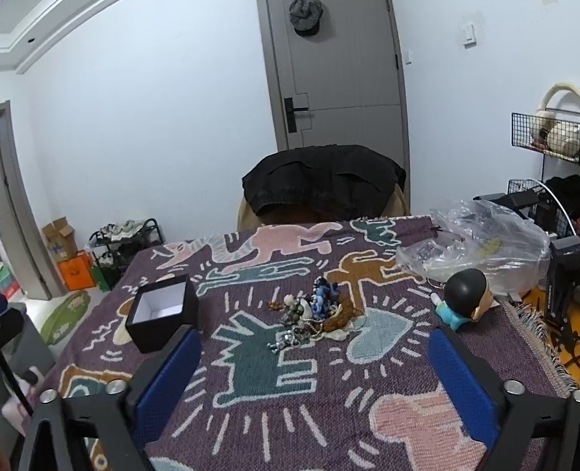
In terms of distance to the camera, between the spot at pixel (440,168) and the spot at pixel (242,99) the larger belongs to the spot at pixel (242,99).
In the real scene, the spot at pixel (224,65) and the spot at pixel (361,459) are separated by 1.96 meters, point to point.
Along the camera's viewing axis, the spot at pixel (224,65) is 1.55 meters out.
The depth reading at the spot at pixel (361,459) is 0.20 meters.
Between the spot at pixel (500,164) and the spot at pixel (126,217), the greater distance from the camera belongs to the spot at pixel (126,217).
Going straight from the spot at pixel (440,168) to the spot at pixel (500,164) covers 0.55 meters.
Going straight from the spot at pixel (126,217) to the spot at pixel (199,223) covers 0.67 meters.
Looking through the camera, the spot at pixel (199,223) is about 2.02 meters away.
